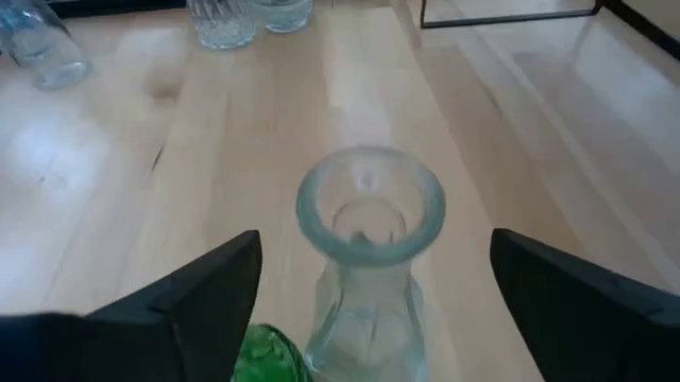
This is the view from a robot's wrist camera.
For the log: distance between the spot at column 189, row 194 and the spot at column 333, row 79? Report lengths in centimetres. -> 17 centimetres
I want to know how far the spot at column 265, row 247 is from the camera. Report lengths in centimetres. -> 22 centimetres
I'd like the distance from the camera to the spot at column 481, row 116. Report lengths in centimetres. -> 29 centimetres
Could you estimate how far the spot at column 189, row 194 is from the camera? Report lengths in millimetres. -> 255 millimetres
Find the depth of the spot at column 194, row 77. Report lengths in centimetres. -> 35 centimetres
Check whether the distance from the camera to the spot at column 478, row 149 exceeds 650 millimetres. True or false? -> False
